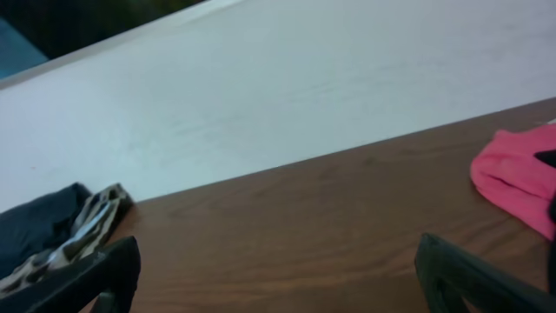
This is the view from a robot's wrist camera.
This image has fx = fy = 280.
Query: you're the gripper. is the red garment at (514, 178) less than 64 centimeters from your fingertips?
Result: Yes
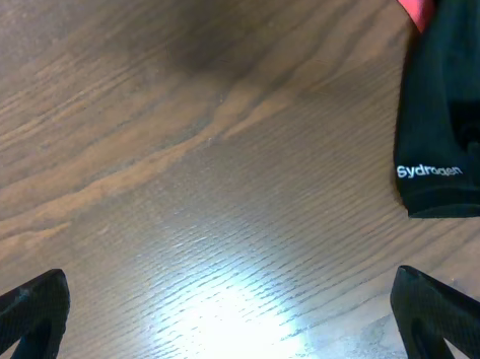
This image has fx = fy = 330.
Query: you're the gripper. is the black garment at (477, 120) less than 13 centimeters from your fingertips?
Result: No
